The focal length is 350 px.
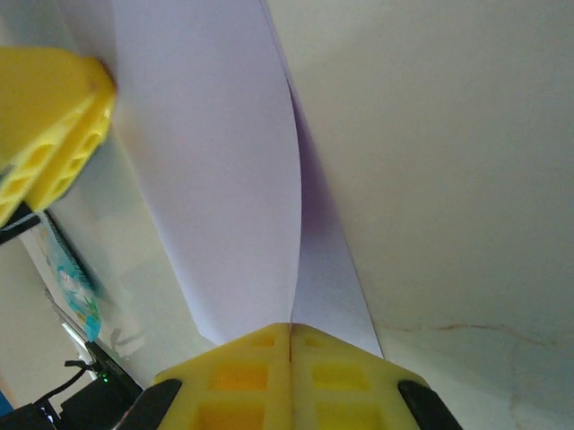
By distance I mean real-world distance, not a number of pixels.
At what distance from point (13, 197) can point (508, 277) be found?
142 mm

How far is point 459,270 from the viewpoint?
71 millimetres

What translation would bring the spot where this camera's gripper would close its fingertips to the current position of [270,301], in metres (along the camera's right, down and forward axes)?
(-0.007, -0.003, 0.032)

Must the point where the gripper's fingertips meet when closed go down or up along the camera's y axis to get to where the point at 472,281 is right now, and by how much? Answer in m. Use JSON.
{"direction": "up", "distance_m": 0.020}

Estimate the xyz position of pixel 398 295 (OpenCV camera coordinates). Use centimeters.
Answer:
(2.7, 1.9, 8.5)

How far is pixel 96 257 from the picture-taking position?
10.60 inches

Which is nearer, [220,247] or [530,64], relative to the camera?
[530,64]

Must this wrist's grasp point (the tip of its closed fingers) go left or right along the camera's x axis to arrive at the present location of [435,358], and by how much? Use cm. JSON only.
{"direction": "right", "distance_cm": 3.5}

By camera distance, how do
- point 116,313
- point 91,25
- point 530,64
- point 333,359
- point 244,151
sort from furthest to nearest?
point 116,313
point 91,25
point 244,151
point 333,359
point 530,64

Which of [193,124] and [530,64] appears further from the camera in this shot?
[193,124]

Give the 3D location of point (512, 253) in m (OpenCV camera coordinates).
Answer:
(0.041, 0.007, 0.063)

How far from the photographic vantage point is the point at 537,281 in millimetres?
62

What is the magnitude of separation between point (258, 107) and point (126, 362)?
1.243 feet

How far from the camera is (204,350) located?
0.195m

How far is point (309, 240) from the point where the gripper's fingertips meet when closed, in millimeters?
27

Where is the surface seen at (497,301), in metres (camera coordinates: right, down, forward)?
(0.042, 0.017, 0.069)

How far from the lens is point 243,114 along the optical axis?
94mm

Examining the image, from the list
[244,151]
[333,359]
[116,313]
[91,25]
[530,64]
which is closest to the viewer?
[530,64]

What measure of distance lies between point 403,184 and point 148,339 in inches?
10.14

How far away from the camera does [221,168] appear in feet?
0.366

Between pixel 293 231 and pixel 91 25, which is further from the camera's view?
pixel 91 25

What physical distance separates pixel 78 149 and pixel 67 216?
169mm

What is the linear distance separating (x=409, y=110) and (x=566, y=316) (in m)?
0.046

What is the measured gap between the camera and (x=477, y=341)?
76mm

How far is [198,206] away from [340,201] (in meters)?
0.065

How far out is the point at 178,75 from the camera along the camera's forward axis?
10.6 centimetres

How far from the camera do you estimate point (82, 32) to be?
134 mm
